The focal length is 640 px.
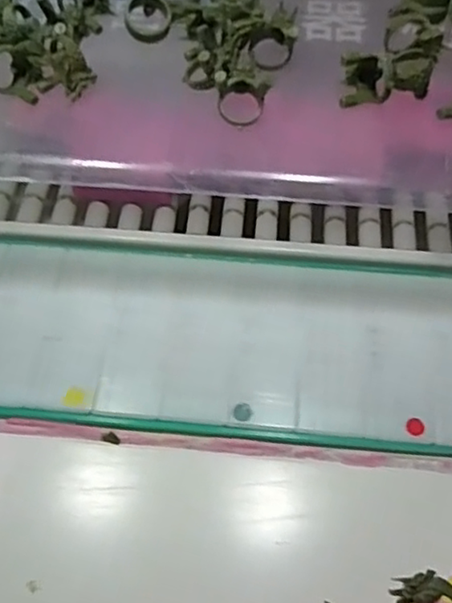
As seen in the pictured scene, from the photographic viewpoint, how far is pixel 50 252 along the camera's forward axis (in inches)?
16.41

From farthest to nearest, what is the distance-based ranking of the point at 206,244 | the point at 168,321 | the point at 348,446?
the point at 206,244, the point at 168,321, the point at 348,446

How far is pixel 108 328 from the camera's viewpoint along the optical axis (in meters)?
0.39

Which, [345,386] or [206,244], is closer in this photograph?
[345,386]

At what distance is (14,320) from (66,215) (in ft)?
0.31

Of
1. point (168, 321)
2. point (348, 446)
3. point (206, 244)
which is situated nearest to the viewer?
point (348, 446)

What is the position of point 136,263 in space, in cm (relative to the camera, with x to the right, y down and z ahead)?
(-5.7, -2.4, 41.3)

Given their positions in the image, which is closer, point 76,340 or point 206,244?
point 76,340

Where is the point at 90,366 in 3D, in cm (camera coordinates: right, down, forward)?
(-7.8, 3.8, 36.9)

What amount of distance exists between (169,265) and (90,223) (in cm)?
7.2

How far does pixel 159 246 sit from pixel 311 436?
162 millimetres

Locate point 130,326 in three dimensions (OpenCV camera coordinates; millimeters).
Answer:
(-58, 15, 386)

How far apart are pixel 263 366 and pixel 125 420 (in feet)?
0.28

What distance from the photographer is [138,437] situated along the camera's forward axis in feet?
1.16

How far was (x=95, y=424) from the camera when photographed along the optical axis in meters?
0.35

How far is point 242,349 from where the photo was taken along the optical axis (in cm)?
38.0

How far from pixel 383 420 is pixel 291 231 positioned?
0.15m

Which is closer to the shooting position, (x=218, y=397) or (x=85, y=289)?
(x=218, y=397)

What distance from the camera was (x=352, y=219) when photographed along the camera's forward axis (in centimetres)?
44.6

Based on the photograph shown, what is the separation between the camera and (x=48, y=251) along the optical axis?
41.7 cm

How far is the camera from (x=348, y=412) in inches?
14.00

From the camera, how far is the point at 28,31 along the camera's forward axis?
0.36 metres

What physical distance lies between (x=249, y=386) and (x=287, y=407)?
0.081 ft
